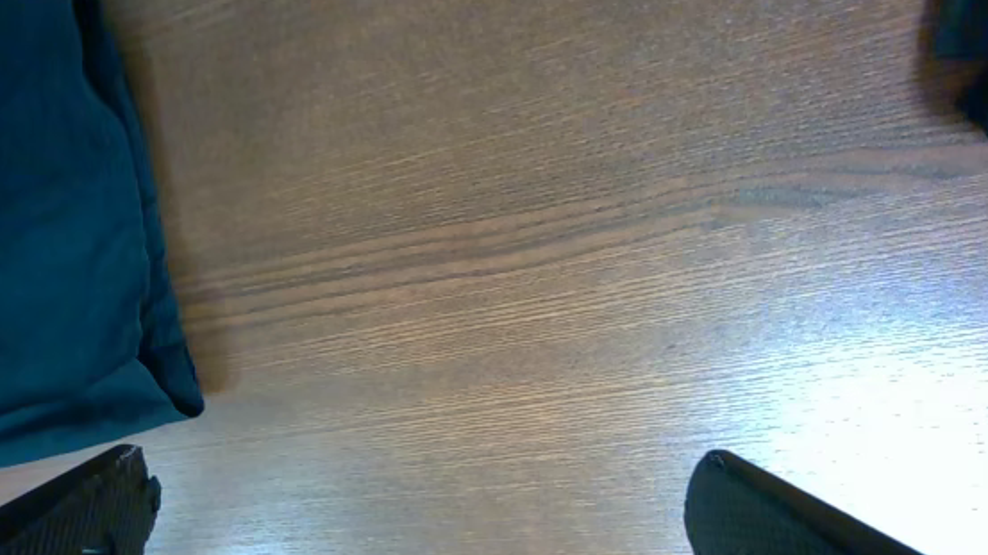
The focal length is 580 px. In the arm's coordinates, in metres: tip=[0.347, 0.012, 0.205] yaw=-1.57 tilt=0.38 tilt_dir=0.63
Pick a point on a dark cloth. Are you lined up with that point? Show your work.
Dark cloth: at (22, 359)
Spot straight below the gripper: (518, 284)
Gap right in the image ≈ -0.311 m
Gap up in the image ≈ -0.059 m
Image right, in the arm's axes = (cos(yaw), sin(yaw)) = (cos(-1.57), sin(-1.57)) = (0.001, -1.000)
Image up, in the arm's axes = (-sin(yaw), cos(yaw)) = (1.000, 0.001)
Move = gap right × image right + gap up × image up = -0.311 × (0.001, -1.000) + (-0.059) × (1.000, 0.001) = (-0.059, 0.311) m
Target = tip + move = (0.347, 0.012) + (-0.059, 0.311) = (0.288, 0.323) m
Length of the move = √((-0.059)² + 0.311²) = 0.317 m
Lined up (within 0.02 m)? 0.317 ≥ 0.02, so no
